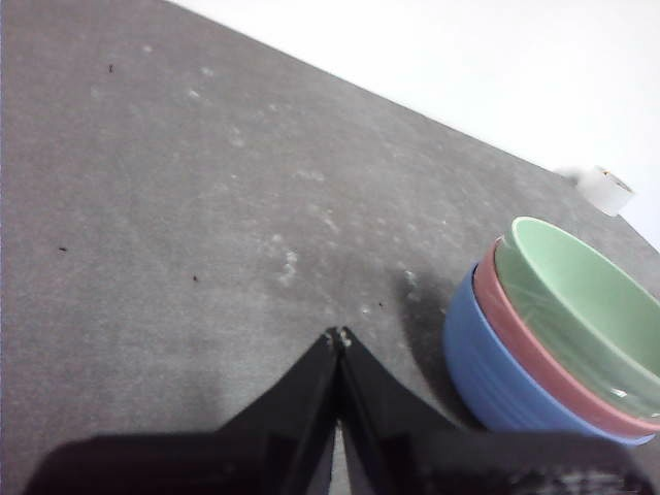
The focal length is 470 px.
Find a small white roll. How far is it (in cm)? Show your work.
Position in the image: (607, 188)
Edges: (584, 173), (623, 206)
Span in the image = sqrt((623 - 584)^2 + (206 - 173)^2) = 51 px
Physical span ≈ 11.2 cm
Depth = focal length * physical span / span in the image = 470 * 11.2 / 51 = 103.2 cm
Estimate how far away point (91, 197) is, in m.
0.304
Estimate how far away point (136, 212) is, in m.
0.314
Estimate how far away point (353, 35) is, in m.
0.773
